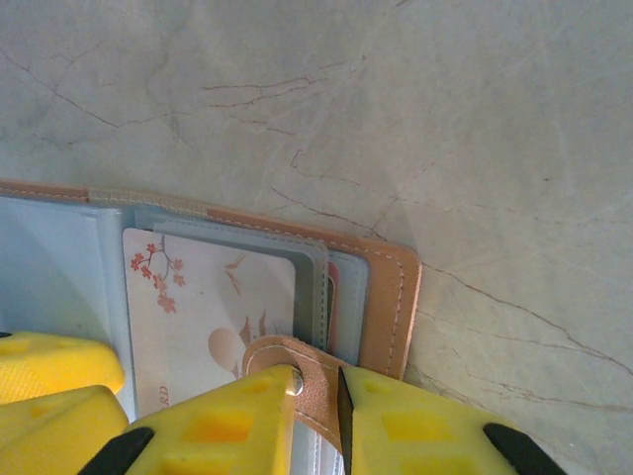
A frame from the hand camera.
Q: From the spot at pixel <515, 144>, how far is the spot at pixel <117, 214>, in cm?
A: About 10.0 centimeters.
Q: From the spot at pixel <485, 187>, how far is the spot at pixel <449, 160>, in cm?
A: About 0.9 centimeters.
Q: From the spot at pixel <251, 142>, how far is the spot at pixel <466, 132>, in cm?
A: About 5.0 centimeters.
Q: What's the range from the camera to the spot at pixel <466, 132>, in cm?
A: About 7.5 centimeters.
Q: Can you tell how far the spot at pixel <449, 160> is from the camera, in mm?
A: About 77 millimeters.
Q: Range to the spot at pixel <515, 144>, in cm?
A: About 7.1 centimeters.
